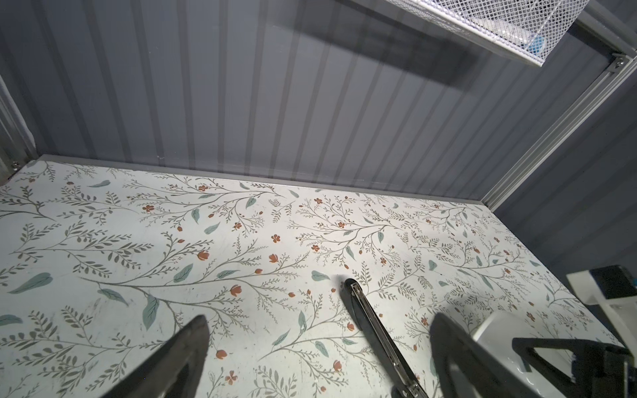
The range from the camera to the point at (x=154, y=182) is 40.9 cm.
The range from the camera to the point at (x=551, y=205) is 64.9 cm.
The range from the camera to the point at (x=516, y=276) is 52.7 cm.
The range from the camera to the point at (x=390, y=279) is 41.5 cm.
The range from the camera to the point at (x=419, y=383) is 27.9 cm.
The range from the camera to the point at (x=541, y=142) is 66.3 cm.
